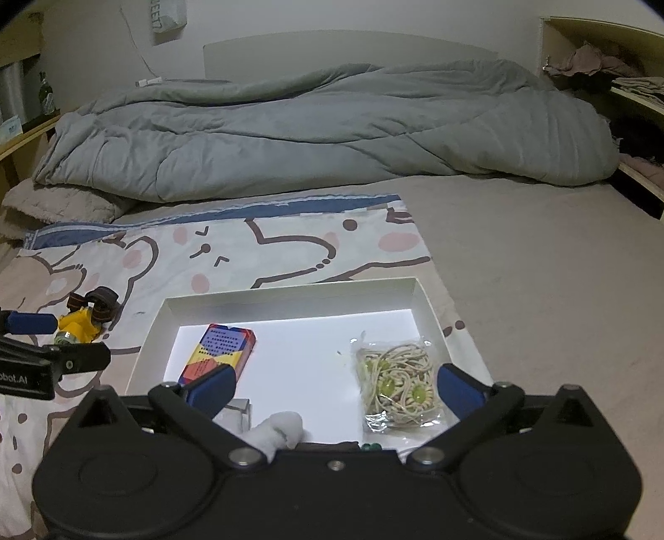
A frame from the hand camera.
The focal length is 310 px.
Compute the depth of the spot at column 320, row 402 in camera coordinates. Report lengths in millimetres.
~287 millimetres.

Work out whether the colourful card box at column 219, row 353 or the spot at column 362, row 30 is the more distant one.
The spot at column 362, row 30.

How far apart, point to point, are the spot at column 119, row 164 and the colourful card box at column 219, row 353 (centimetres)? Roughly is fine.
~61 centimetres.

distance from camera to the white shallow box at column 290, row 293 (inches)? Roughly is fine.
~14 inches.

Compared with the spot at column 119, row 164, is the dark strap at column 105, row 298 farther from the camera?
No.

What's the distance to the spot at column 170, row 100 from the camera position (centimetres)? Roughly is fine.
~78 centimetres.

